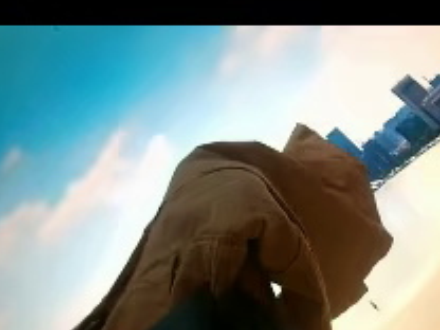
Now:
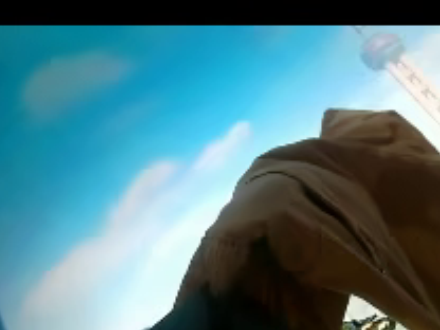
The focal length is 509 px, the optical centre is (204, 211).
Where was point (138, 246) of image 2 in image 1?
[72, 232]
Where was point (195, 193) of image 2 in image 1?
[126, 171]
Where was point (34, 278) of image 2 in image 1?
out of view
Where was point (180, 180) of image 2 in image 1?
[109, 160]
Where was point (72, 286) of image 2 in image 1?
[6, 283]
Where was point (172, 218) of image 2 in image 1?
[105, 199]
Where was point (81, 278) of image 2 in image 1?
[14, 273]
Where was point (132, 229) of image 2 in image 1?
[63, 215]
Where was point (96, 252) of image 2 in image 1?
[27, 244]
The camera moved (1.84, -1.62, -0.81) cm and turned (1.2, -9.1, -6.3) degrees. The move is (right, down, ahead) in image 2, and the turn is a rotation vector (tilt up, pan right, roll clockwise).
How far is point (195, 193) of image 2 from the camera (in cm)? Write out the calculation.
In image 1: (126, 171)
Lens distortion: small
Without the rotation = (126, 171) rotated by (-1.2, 9.1, 6.3) degrees = (212, 178)
Shift in x = 212 − 195 = 17 px
Pixels from centre = 212 − 204 = 8 px
Depth = (focal length × move right − pixels from centre × move ahead) / shift = (509 × 1.84 − 8 × (-0.81)) / 17 = (936.56 − (-6.48)) / 17 = 943.04 / 17 = 55.5 cm
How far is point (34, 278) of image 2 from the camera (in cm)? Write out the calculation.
In image 1: out of view, so can't triangulate
Depth ≈ 61.0 cm
